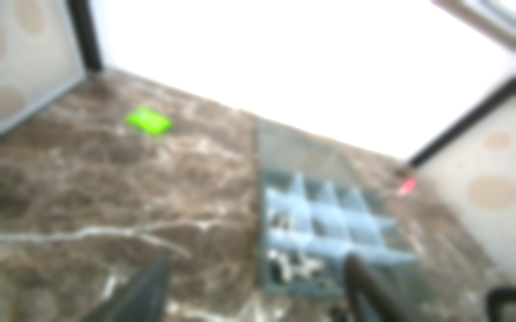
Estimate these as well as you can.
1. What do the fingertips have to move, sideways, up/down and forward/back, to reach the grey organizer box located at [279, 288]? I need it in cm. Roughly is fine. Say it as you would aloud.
Three centimetres right, fifteen centimetres down, seven centimetres forward
